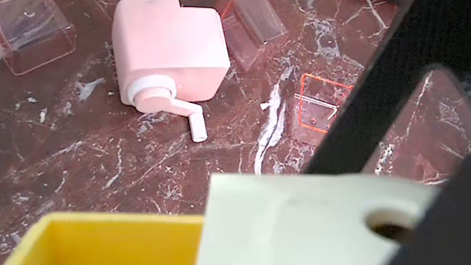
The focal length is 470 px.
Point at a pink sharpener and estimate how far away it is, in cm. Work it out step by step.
Pixel: (171, 58)
Edge pixels: (113, 46), (221, 80)
Span in the image = sqrt((221 - 113)**2 + (80 - 46)**2) = 113 px
Real span ~ 8.3 cm
Depth = focal length * real span / span in the image = 470 * 8.3 / 113 = 34.5 cm
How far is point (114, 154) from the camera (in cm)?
34.7
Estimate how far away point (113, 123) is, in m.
0.358
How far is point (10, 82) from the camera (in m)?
0.342
